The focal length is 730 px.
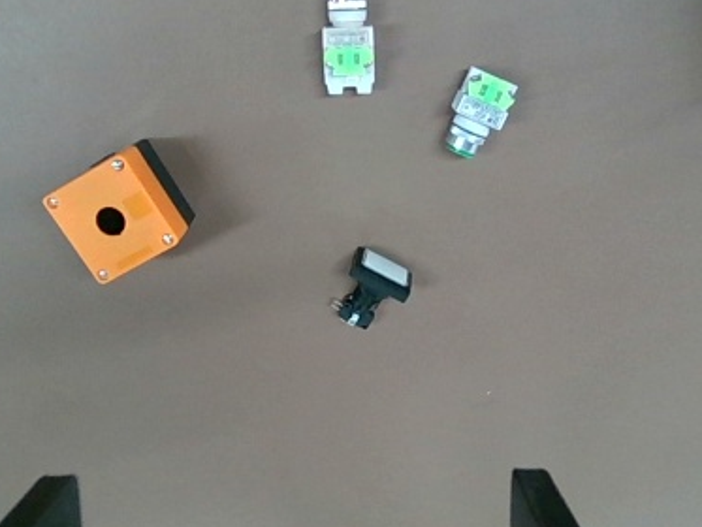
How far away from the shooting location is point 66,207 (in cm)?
52.4

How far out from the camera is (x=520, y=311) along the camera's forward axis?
2.038ft

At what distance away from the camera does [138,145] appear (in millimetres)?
547

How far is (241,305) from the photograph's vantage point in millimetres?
620

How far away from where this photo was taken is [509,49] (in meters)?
0.544

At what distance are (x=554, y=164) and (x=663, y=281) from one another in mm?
141

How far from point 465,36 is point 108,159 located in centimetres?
27.9

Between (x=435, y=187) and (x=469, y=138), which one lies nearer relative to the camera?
(x=469, y=138)

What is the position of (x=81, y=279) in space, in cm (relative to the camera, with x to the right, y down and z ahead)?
(-22.6, 1.3, 61.1)

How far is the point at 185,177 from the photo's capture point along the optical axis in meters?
0.579

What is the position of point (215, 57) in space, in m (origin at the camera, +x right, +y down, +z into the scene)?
(-0.103, -0.157, 0.546)

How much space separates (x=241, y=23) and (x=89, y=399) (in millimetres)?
355

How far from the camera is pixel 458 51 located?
1.785 feet

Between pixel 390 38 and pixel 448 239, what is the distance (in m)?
0.168

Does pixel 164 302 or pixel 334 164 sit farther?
pixel 164 302

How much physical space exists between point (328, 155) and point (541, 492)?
45.6 centimetres

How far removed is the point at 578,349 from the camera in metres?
0.634

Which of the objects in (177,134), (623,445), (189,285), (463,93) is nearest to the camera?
(463,93)

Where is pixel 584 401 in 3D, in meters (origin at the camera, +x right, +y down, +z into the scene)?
(0.206, 0.121, 0.653)

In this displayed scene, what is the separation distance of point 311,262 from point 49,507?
47.1cm

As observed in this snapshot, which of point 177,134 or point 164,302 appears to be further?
point 164,302

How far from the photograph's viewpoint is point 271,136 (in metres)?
0.567

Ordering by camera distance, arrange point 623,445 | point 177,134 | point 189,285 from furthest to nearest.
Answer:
point 623,445, point 189,285, point 177,134
